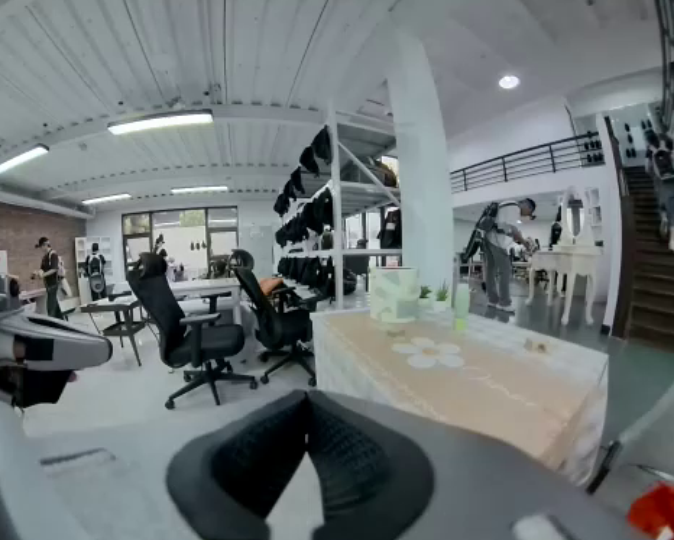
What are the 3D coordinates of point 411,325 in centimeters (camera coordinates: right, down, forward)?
(25.6, 18.4, 72.2)

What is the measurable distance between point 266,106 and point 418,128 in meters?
2.07

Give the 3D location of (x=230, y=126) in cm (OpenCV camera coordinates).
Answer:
(-143.1, -205.1, 256.7)

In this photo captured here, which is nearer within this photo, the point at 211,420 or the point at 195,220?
the point at 211,420

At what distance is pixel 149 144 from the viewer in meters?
2.41

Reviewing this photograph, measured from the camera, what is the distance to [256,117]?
2243 millimetres

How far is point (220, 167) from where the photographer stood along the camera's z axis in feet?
12.38

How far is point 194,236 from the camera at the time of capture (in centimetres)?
453.1

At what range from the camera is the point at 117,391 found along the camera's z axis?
3.578 ft

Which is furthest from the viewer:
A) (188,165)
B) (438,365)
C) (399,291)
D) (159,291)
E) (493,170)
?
(493,170)

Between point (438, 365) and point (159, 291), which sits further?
point (159, 291)

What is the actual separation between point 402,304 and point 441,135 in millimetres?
1225

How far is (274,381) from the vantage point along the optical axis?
1.59 metres

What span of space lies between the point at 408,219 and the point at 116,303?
2.60 metres

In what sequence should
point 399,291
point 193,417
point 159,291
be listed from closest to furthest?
1. point 399,291
2. point 193,417
3. point 159,291

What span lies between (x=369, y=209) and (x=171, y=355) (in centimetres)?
200.1

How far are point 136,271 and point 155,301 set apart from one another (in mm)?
230

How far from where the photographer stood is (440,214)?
1276 mm

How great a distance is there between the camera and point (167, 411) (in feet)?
3.42

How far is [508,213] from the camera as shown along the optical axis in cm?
257.1

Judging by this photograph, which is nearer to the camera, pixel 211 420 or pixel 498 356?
pixel 498 356

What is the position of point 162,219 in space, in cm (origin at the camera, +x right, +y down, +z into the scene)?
(-408.3, -128.0, 418.6)

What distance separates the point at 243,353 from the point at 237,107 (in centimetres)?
284.9
